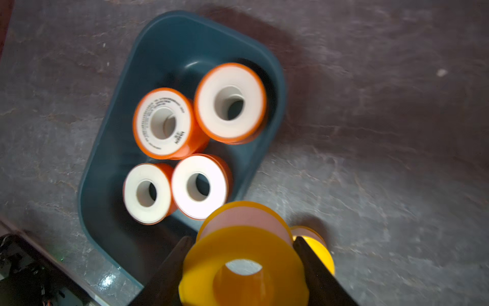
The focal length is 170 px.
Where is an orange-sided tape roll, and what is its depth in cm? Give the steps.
Pixel: (170, 136)
Opposite edges: (136, 143), (193, 112)
Size in the image = sqrt((193 - 136)^2 + (143 - 112)^2) = 65 px
Actual size: about 6.9 cm
Distance from the camera = focal length * actual size / size in the image = 170 * 6.9 / 65 = 18.0 cm
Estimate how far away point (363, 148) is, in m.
0.183
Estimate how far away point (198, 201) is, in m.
0.196
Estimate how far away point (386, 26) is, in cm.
17.8
